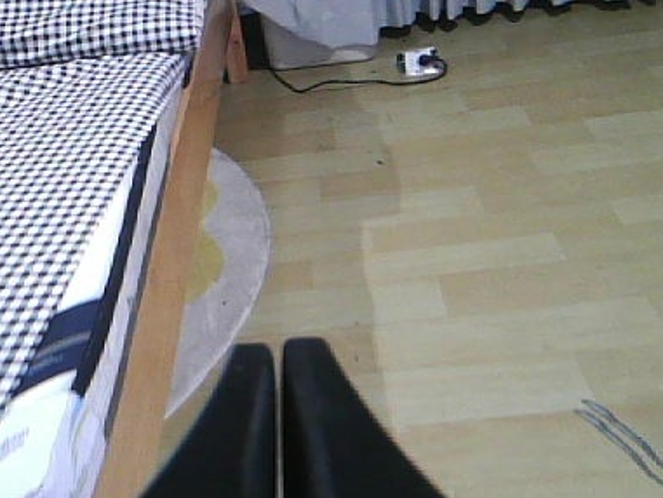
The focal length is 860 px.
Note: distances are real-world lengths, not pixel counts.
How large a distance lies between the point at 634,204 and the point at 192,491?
6.134 feet

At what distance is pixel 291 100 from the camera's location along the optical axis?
2446 mm

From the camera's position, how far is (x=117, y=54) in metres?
1.516

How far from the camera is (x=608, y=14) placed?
271.7 cm

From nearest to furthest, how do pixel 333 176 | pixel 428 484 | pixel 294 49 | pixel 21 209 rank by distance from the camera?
pixel 428 484 < pixel 21 209 < pixel 333 176 < pixel 294 49

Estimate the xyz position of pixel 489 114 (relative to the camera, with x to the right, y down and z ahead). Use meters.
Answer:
(0.407, -0.349, 2.243)

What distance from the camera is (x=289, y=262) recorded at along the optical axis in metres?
1.782

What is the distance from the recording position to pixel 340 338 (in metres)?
1.572

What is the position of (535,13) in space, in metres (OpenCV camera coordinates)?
(0.655, -0.762, 2.801)

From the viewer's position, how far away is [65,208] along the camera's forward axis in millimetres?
1074

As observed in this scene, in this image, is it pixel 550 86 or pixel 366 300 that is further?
pixel 550 86

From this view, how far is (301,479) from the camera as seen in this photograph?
0.093 meters

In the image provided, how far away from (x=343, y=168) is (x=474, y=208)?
36.0cm

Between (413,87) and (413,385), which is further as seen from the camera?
(413,87)

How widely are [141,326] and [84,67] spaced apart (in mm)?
644

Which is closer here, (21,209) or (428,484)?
(428,484)

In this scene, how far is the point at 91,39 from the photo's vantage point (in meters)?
1.502

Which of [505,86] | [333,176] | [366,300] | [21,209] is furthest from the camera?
[505,86]

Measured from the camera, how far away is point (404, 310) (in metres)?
1.619

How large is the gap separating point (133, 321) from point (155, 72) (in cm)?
59.4

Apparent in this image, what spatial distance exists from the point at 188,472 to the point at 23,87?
57.76 inches

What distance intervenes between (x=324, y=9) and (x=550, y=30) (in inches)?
27.90

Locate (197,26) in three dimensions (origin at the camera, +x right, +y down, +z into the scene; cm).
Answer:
(-25.0, -41.5, 157.9)
